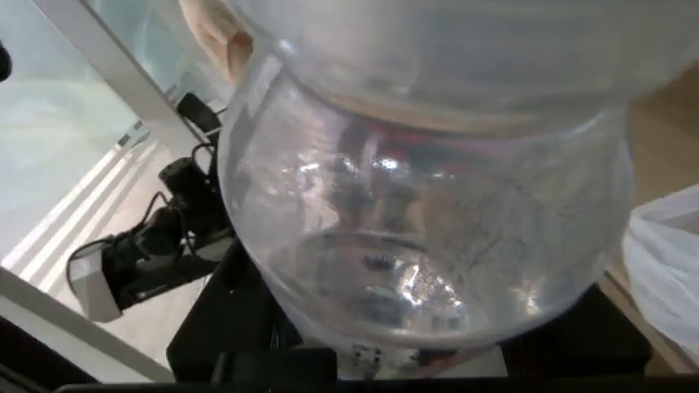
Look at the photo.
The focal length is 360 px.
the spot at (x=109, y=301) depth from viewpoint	54.2 cm
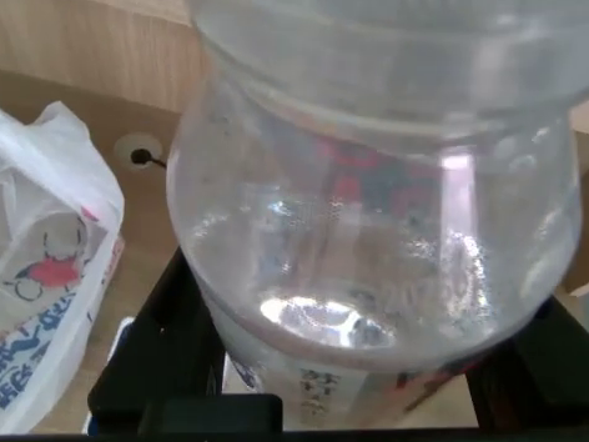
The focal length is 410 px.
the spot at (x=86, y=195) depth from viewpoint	38.5 cm
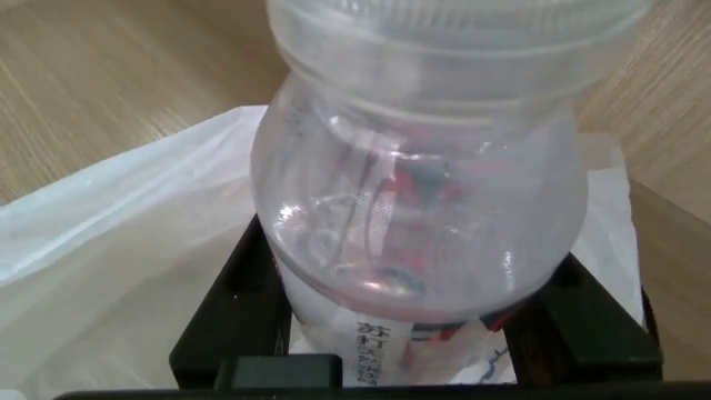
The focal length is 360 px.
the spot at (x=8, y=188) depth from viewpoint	25.7 cm
